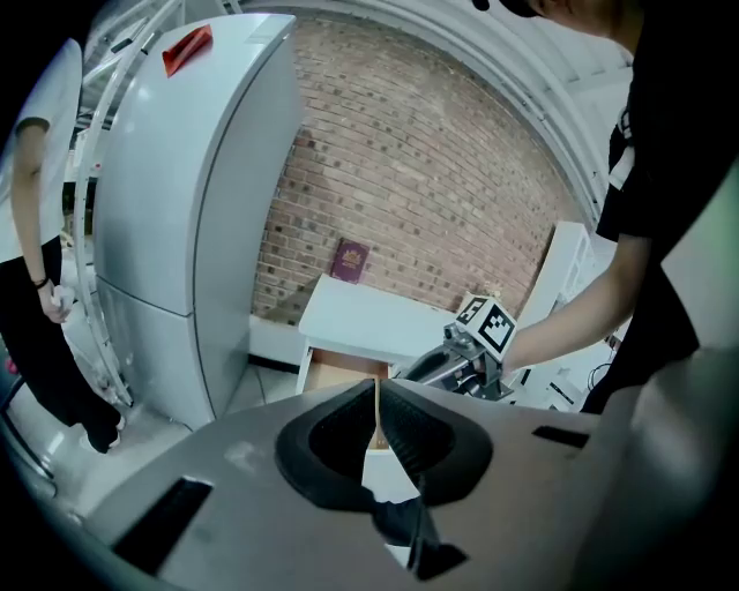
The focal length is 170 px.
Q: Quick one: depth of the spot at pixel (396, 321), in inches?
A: The spot at pixel (396, 321) sits 27.6 inches from the camera.
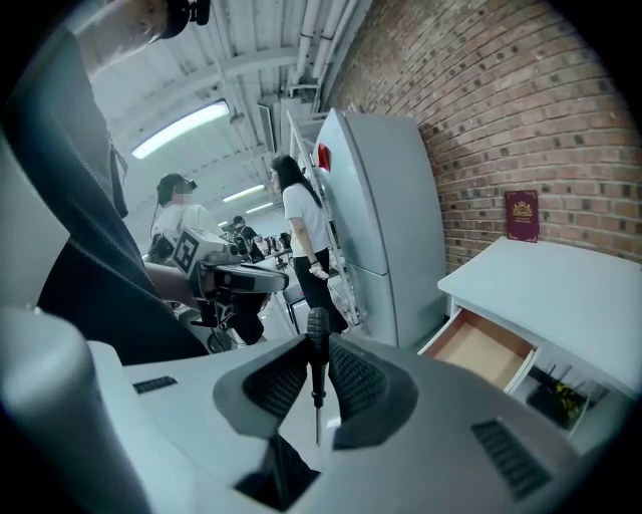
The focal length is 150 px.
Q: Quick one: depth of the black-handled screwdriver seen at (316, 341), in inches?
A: The black-handled screwdriver seen at (316, 341) sits 4.0 inches from the camera.
